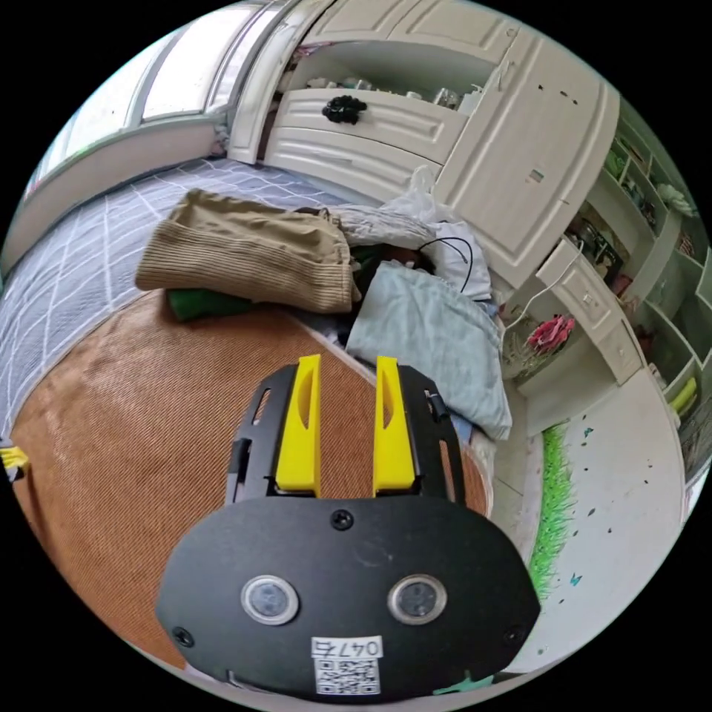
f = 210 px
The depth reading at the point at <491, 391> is 28.3 centimetres.
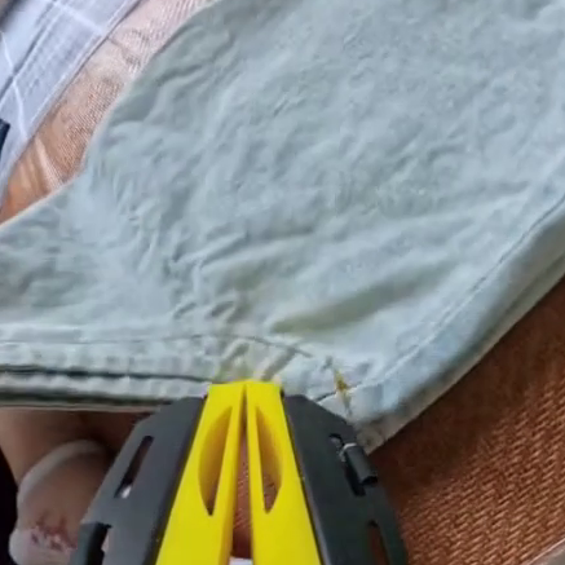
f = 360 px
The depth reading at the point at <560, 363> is 11.6 centimetres.
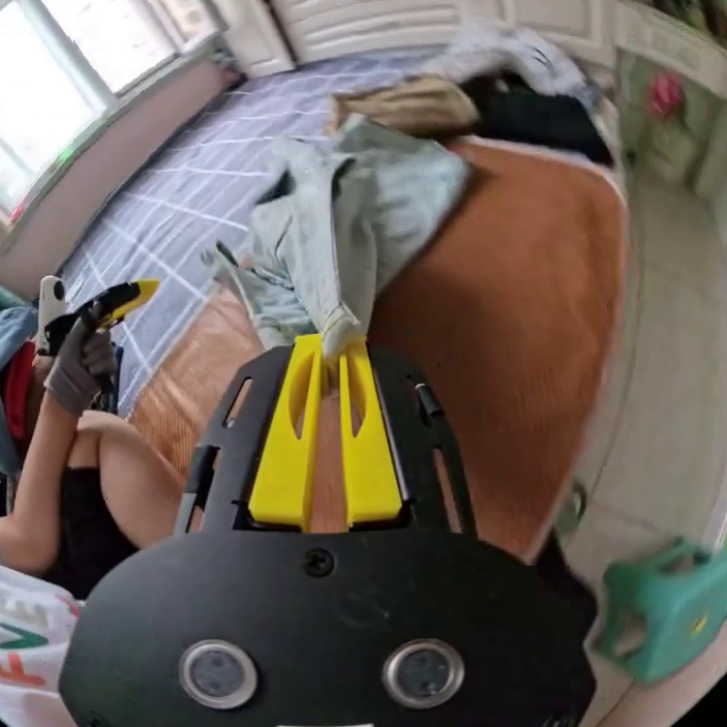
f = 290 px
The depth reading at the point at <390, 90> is 46.1 centimetres.
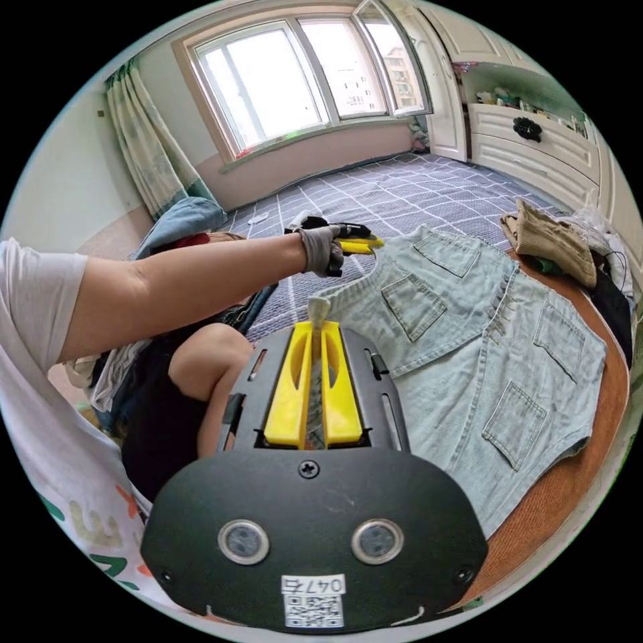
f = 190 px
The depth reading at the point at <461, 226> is 41.8 centimetres.
